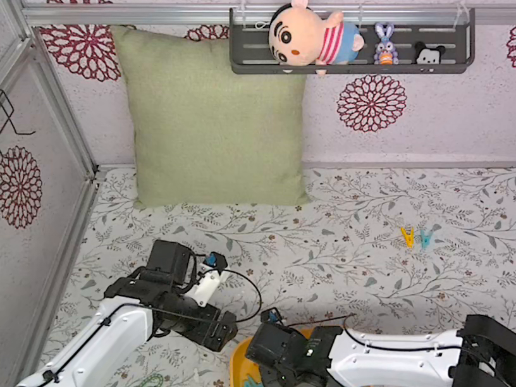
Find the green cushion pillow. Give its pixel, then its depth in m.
(248, 126), 1.001 m
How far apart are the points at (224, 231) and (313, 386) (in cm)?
55.0
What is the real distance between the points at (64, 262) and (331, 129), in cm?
72.2
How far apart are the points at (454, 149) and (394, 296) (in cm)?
49.4
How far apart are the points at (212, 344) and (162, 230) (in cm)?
41.4
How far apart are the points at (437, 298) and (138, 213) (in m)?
0.72
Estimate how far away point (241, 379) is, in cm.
87.9
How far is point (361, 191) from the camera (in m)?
1.19
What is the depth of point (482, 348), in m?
0.53
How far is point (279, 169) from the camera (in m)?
1.06
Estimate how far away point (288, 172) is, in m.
1.08
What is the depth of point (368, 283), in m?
1.02
